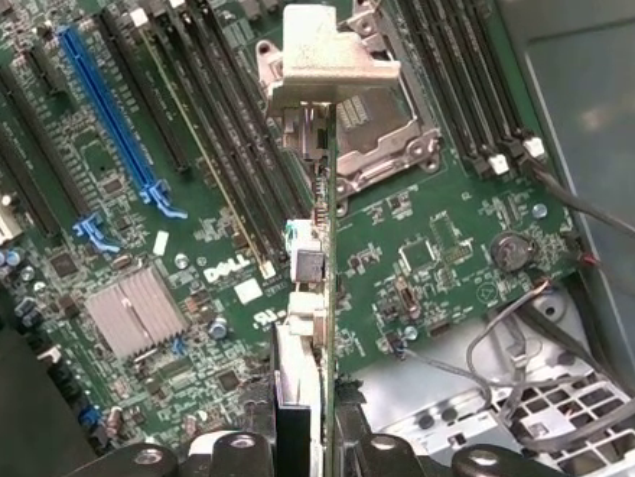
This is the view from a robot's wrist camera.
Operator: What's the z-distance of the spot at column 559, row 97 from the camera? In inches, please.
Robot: 11.6 in
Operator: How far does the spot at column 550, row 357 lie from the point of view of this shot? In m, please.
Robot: 0.379 m
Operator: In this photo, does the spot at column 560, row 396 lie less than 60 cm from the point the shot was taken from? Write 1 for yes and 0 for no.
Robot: 1
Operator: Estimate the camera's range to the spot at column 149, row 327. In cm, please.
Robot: 31.5 cm
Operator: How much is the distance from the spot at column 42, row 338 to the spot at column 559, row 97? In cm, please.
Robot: 31.1 cm
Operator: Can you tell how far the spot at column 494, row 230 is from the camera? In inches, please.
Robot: 13.2 in
